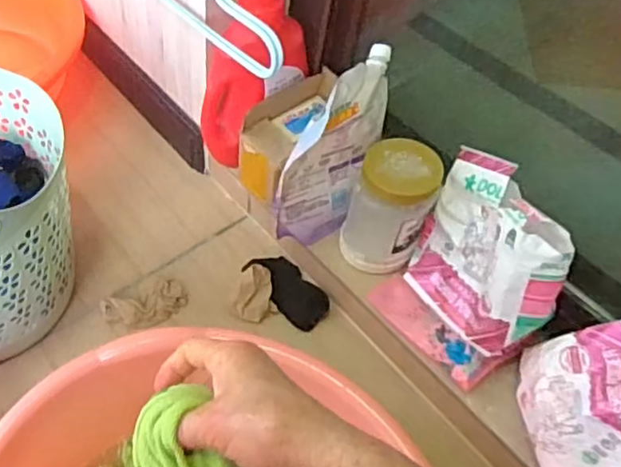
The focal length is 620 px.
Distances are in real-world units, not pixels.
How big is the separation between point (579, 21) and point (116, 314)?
0.988 m

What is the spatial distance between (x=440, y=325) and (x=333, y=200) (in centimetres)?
21.1

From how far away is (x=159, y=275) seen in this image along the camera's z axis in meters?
0.937

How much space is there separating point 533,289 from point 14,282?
0.581 meters

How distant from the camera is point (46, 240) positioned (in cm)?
70.5

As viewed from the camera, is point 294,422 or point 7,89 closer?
point 294,422

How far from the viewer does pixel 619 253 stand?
0.829 metres

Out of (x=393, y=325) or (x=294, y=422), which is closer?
(x=294, y=422)

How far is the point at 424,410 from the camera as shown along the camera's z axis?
2.993 ft

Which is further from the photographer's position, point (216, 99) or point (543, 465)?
point (216, 99)

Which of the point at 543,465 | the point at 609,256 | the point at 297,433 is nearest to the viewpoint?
the point at 297,433

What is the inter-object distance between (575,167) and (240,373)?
724 mm

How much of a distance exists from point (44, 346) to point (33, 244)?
23.2cm

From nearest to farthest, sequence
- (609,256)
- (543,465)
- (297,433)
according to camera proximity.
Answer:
(297,433) < (543,465) < (609,256)

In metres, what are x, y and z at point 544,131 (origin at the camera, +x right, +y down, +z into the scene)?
(0.335, -0.155, 1.032)

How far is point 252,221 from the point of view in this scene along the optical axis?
101.6cm

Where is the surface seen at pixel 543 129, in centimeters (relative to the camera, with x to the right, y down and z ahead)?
(33.4, -15.8, 103.4)

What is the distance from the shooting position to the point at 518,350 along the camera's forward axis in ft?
2.724

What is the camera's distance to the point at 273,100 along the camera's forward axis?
0.889 meters

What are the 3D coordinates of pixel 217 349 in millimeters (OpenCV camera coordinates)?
(-62, 74, 396)

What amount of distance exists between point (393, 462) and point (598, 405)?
447mm

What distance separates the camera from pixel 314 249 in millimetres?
936

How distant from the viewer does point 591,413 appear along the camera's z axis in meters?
0.709
